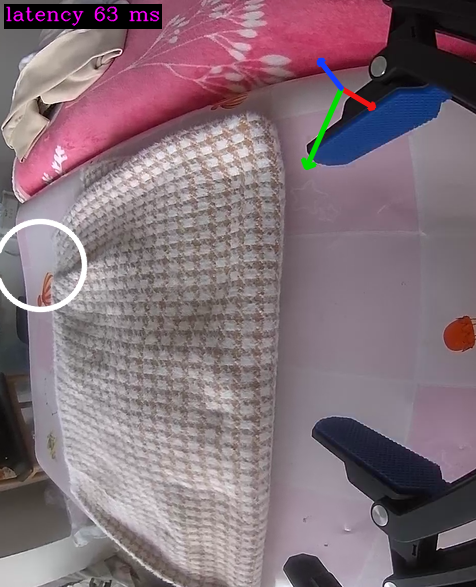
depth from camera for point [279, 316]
23.5 centimeters.

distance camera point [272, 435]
21.9 centimeters.

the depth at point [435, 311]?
17.4 centimeters.

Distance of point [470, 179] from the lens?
15.7 centimeters.

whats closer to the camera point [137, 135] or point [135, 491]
Point [135, 491].

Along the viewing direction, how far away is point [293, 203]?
23.1 centimeters.

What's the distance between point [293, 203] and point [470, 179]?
13.7 centimeters.

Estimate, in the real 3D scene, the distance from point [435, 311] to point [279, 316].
11.5 centimeters.

